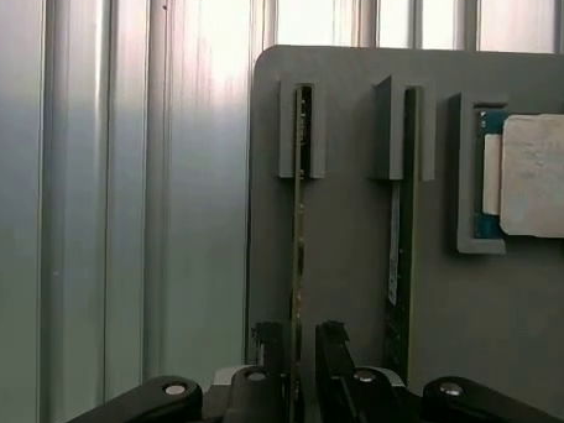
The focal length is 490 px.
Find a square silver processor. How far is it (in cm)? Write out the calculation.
Location: (555, 153)
Opposite edges: (556, 238), (559, 115)
Span in the image = √((559 - 556)² + (238 - 115)²) = 123 px
Real span ≈ 4.3 cm
Depth = focal length · real span / span in the image = 490 · 4.3 / 123 = 17.1 cm
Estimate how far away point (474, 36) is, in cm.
19.1
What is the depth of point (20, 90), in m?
0.186
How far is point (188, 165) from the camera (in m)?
0.187
